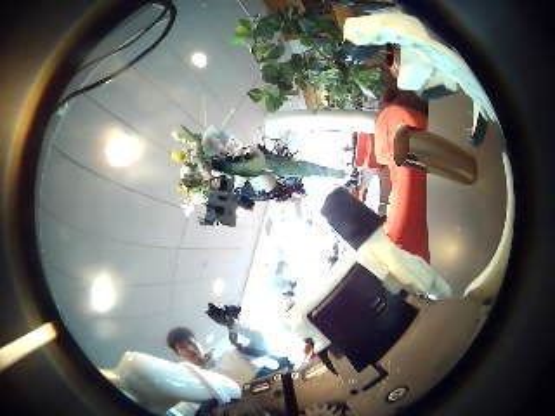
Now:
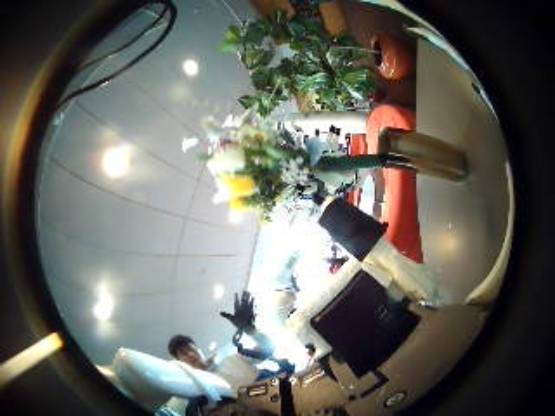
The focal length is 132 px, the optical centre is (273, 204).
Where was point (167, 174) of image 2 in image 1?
[172, 165]
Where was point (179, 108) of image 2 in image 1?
[186, 99]
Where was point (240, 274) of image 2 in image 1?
[241, 268]
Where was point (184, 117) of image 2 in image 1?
[191, 108]
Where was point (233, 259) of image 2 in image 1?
[234, 252]
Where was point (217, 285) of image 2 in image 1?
[218, 278]
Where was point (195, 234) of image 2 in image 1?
[197, 227]
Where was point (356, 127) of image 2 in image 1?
[364, 126]
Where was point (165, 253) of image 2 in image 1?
[167, 245]
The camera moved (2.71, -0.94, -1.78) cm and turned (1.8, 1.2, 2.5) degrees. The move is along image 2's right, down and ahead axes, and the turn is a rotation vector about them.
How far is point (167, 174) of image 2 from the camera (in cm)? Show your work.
In image 1: (172, 165)
Lens distortion: too large to triangulate
Depth: about 148.8 cm
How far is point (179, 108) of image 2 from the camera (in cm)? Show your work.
In image 1: (186, 99)
Lens distortion: too large to triangulate
Depth: about 144.1 cm
